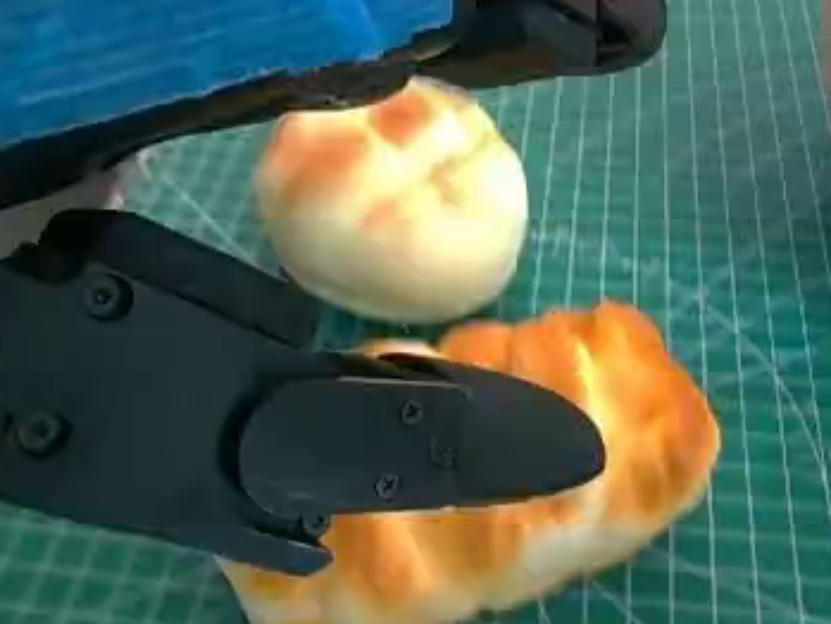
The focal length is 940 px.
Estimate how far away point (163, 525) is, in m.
0.086
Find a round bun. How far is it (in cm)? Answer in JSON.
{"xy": [391, 196], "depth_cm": 24.2}
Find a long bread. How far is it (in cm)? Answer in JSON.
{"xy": [529, 546], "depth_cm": 18.3}
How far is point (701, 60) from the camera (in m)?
0.363
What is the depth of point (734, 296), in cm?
27.7
